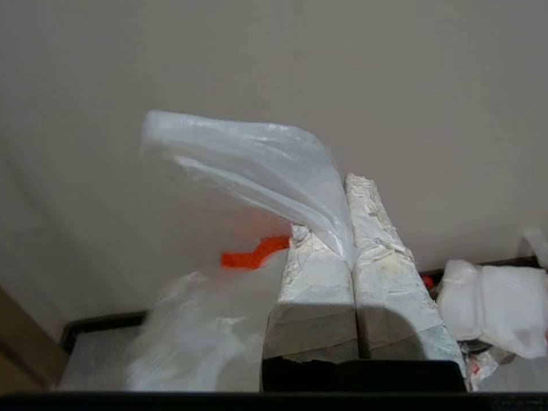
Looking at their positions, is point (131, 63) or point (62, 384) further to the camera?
point (62, 384)

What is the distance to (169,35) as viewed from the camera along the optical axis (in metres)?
0.557

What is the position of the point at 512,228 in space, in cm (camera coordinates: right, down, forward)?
(59.7, 5.7, 87.1)

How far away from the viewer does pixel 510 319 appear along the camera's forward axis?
0.728 meters

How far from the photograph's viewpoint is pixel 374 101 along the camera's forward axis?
2.090 ft

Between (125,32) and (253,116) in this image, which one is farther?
(253,116)

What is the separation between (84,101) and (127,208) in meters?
0.225

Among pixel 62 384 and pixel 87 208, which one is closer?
pixel 87 208

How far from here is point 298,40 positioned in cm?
56.7

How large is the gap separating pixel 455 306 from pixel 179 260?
633 millimetres

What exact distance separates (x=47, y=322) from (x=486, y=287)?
1021 mm

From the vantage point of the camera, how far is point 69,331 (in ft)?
3.231

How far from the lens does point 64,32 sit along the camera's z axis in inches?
21.65

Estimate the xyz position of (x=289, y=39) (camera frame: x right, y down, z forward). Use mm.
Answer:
(24, -253, 566)

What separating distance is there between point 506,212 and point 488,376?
0.378 m

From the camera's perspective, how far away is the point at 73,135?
0.654m

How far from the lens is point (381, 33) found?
0.565 m

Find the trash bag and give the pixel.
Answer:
[262,160]
